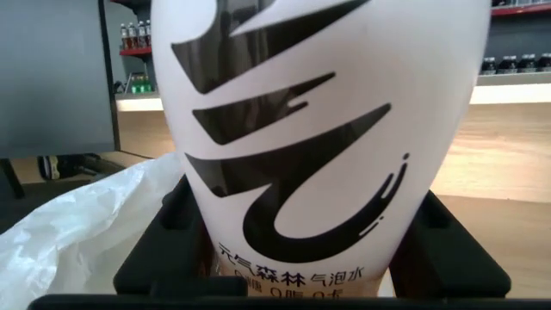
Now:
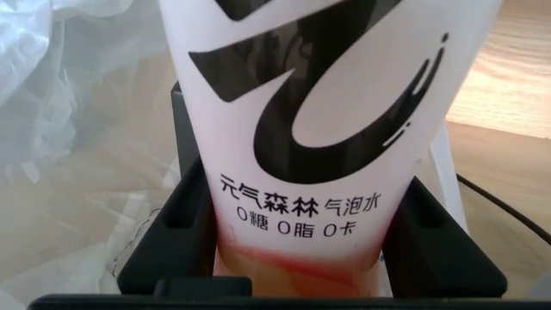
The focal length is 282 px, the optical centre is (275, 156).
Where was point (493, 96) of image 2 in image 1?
[447, 172]
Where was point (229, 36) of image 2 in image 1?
moved
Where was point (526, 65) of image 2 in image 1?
[464, 145]
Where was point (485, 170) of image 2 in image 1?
hidden
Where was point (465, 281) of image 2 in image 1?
on the gripper
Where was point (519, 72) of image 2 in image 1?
[461, 152]
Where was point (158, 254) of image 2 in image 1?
on the gripper
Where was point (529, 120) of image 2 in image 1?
[483, 189]
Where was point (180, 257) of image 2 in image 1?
on the gripper
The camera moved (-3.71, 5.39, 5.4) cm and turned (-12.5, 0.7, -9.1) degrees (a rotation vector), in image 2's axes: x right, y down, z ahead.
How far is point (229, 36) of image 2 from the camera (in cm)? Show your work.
In image 1: it moved, so can't triangulate
Depth ~ 4.8 cm
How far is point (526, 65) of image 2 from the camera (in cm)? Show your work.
In image 1: (464, 145)
Lens distortion: small
Corrected for the turn = (464, 145) rotated by (12.5, -0.7, 9.1) degrees = (467, 113)
Shift in x = 467 - 526 = -59 px
Pixels from centre = 467 - 275 = 192 px
Depth = (focal length * move right - pixels from centre * move ahead) / shift = (282 * (-3.71) - 192 * 5.4) / (-59) = (-1046.22 - 1036.8) / (-59) = -2083.02 / (-59) = 35.3 cm
